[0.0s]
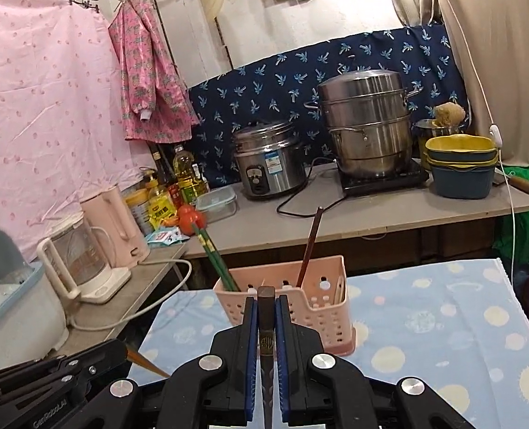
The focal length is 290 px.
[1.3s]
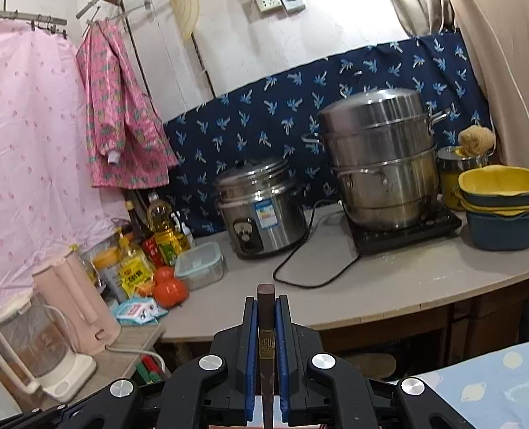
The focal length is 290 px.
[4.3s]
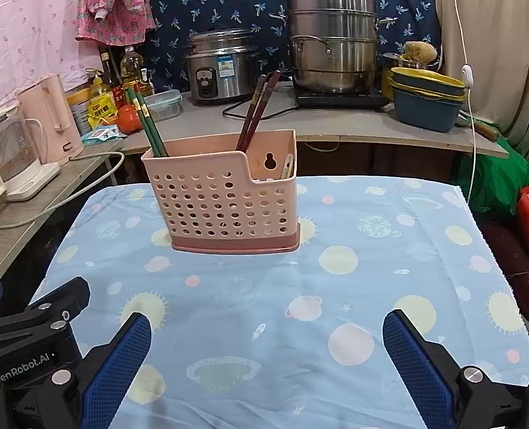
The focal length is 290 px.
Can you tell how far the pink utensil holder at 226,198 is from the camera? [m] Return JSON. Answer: {"value_m": 0.340}
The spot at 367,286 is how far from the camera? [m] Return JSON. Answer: {"value_m": 0.316}
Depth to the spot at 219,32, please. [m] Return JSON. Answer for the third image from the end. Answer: {"value_m": 1.168}
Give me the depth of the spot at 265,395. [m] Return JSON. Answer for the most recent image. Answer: {"value_m": 0.226}
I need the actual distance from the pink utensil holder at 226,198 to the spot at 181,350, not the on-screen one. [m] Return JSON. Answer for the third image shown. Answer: {"value_m": 0.182}
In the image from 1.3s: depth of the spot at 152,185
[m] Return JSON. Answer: {"value_m": 1.061}
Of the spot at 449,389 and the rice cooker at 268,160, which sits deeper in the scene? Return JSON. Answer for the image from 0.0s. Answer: {"value": "rice cooker at 268,160"}
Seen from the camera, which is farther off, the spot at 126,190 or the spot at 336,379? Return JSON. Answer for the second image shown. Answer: {"value": "spot at 126,190"}
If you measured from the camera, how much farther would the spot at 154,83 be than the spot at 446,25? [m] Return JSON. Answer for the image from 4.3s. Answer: {"value_m": 0.485}
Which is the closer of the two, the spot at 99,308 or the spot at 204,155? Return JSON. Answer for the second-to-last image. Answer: {"value": "spot at 99,308"}
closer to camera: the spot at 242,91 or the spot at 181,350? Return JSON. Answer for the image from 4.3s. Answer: {"value": "spot at 181,350"}
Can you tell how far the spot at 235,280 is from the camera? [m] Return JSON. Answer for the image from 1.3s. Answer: {"value_m": 0.779}
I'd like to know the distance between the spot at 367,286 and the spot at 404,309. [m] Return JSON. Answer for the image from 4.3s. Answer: {"value_m": 0.054}
